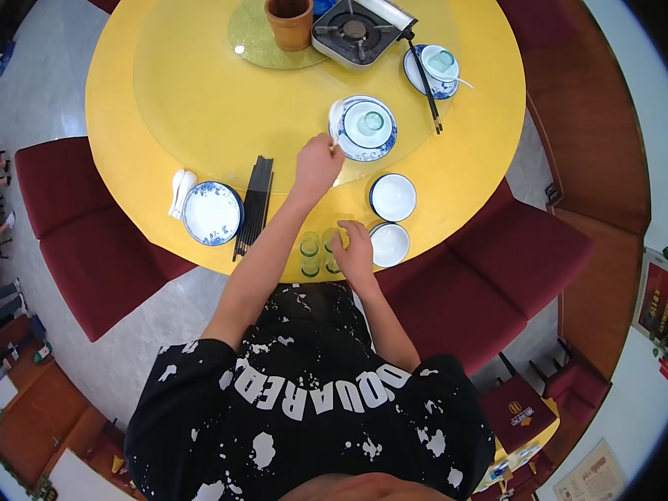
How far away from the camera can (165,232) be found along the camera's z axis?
0.627 metres

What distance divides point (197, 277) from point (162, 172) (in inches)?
42.85

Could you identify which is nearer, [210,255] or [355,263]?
[355,263]

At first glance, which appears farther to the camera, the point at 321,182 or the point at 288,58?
the point at 288,58

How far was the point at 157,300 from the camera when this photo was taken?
148.0 cm

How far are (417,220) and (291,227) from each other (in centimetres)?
38.3

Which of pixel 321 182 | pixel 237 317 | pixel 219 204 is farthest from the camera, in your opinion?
pixel 219 204

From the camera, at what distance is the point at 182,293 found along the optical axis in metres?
1.528

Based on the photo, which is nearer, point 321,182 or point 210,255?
point 321,182

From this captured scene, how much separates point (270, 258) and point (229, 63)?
1.805ft

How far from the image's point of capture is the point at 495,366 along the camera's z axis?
6.243 ft

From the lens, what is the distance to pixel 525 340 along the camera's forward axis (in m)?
1.833

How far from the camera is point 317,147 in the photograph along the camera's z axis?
42.3cm

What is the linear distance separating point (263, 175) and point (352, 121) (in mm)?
254

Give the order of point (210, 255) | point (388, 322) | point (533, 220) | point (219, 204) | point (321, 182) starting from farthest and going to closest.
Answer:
point (533, 220) → point (210, 255) → point (219, 204) → point (388, 322) → point (321, 182)

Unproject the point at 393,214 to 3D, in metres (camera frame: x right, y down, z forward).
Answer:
(0.141, -0.085, 0.596)

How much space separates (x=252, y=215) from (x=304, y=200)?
0.266 m

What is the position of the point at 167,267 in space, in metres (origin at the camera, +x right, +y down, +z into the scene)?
(-0.650, 0.071, 0.861)

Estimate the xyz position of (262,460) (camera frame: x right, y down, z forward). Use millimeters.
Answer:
(-56, 182, 160)

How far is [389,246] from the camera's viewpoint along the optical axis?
24.78 inches

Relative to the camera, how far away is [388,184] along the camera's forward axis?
580mm

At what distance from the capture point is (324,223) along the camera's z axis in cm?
64.8

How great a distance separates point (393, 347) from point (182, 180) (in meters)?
0.639
